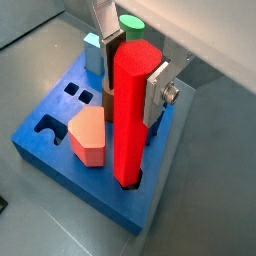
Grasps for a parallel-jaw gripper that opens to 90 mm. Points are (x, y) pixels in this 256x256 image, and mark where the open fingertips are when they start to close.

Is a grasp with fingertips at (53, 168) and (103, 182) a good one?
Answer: No

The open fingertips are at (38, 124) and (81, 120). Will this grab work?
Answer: No

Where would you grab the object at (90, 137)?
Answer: [[63, 145], [111, 137]]

